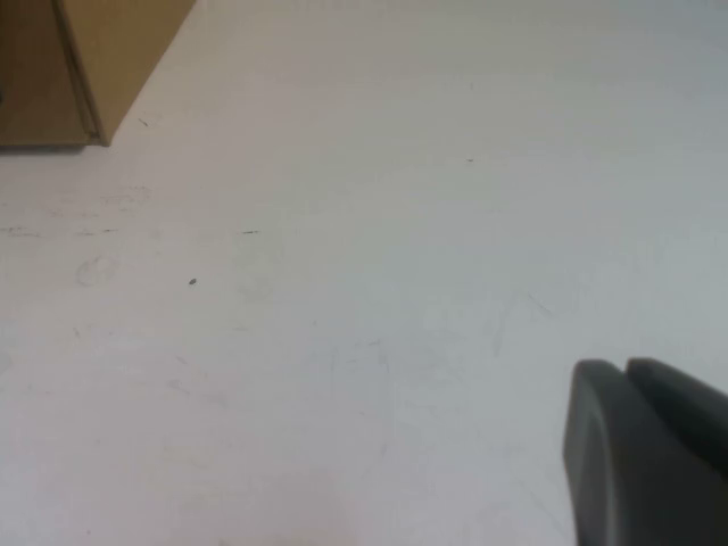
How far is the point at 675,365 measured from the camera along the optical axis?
0.292 metres

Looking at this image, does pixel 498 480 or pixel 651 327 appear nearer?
pixel 498 480

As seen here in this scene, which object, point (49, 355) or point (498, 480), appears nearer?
point (498, 480)

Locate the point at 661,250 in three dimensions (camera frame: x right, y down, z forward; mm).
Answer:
(156, -19, 352)

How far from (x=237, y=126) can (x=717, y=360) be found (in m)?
0.328

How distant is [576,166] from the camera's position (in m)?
0.417

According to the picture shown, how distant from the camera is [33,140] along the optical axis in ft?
1.468

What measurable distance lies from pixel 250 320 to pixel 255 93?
0.816 ft

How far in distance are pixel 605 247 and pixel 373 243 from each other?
12.0cm

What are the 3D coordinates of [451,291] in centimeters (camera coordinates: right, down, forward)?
(4.8, 0.2, 33.5)

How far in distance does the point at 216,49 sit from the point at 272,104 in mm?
119

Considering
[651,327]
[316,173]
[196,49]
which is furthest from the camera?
[196,49]

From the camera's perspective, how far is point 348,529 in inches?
9.48

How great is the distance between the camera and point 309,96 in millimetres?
508

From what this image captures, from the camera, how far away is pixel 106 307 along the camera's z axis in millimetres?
337

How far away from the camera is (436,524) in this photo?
0.791 feet

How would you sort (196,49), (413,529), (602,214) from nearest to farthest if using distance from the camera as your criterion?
(413,529)
(602,214)
(196,49)

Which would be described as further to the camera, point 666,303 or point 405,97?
point 405,97

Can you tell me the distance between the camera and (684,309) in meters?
0.318

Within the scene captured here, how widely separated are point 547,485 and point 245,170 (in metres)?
0.270

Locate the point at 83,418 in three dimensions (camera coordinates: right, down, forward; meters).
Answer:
(-0.111, 0.054, 0.285)

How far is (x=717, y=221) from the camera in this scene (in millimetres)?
369

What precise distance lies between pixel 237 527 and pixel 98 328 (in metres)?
0.132
